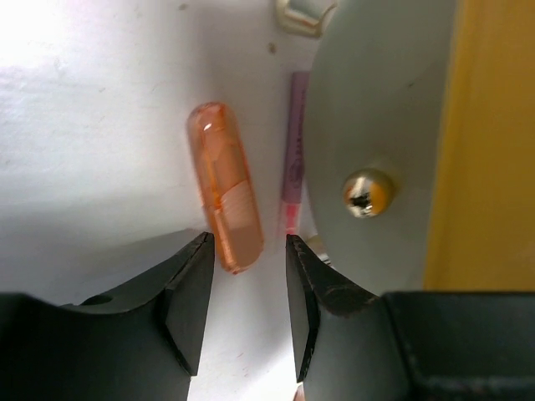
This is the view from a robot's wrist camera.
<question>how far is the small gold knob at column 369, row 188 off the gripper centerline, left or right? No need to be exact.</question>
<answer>right: 2 in</answer>
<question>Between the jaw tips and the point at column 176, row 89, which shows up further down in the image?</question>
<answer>the jaw tips</answer>
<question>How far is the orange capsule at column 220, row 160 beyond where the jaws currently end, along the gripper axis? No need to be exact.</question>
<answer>1 in</answer>
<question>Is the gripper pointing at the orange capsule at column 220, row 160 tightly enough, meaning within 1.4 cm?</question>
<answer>no</answer>
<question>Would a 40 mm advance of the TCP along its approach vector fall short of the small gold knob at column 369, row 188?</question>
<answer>no</answer>
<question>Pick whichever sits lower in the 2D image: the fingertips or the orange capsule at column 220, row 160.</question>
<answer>the fingertips</answer>
